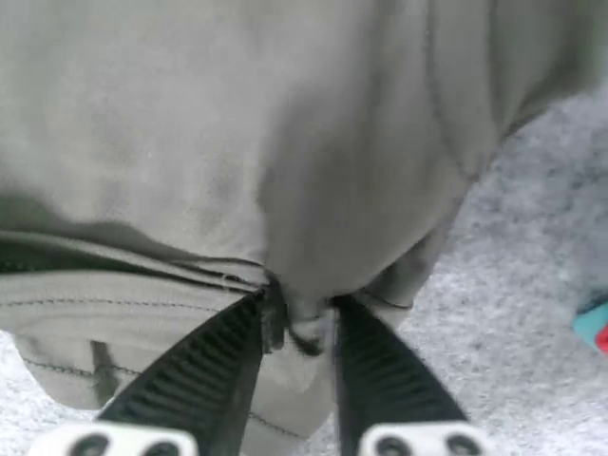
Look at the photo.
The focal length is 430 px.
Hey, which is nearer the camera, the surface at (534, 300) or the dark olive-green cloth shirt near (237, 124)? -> dark olive-green cloth shirt near (237, 124)
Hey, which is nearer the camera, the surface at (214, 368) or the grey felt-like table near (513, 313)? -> surface at (214, 368)
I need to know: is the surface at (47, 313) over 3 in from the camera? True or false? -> true
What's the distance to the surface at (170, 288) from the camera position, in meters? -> 0.128
